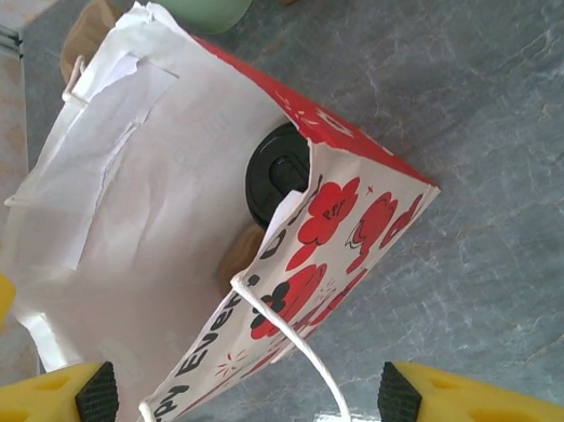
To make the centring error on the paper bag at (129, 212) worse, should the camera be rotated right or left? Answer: right
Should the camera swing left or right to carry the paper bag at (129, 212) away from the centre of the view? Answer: right
